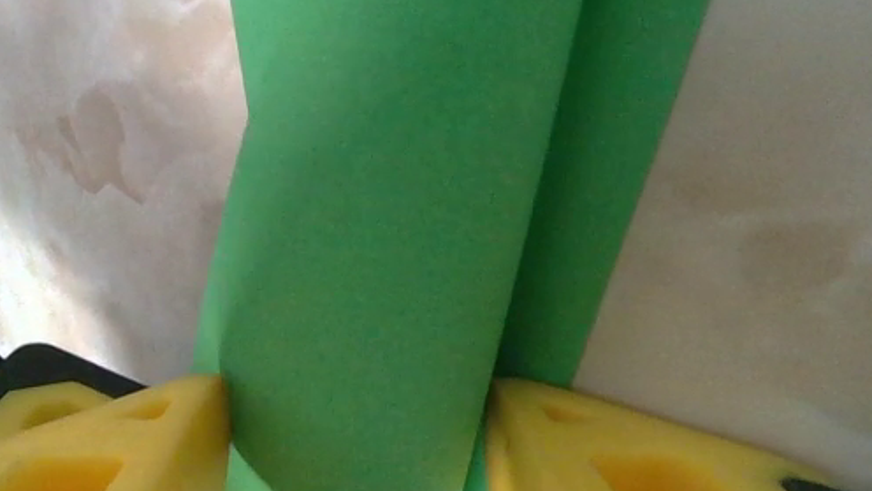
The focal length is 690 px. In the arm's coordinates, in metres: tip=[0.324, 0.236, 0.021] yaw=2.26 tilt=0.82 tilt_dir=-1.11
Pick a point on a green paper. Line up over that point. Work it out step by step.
Green paper: pixel (371, 236)
Spot straight below the gripper: (367, 409)
Offset right in the image ≈ 0.009 m
Offset up in the image ≈ 0.031 m
Image right, in the arm's axes = (cos(yaw), sin(yaw)) = (cos(2.26), sin(2.26)) = (-0.636, 0.772)
Image up, in the arm's axes = (-sin(yaw), cos(yaw)) = (-0.772, -0.636)
Move = offset right × image right + offset up × image up = 0.009 × (-0.636, 0.772) + 0.031 × (-0.772, -0.636) = (-0.030, -0.013) m
Goal = tip + move = (0.324, 0.236) + (-0.030, -0.013) = (0.294, 0.223) m
Distance to move = √((-0.030)² + (-0.013)²) = 0.033 m
Lined up before moving (within 0.02 m)? 0.033 ≥ 0.02, so no
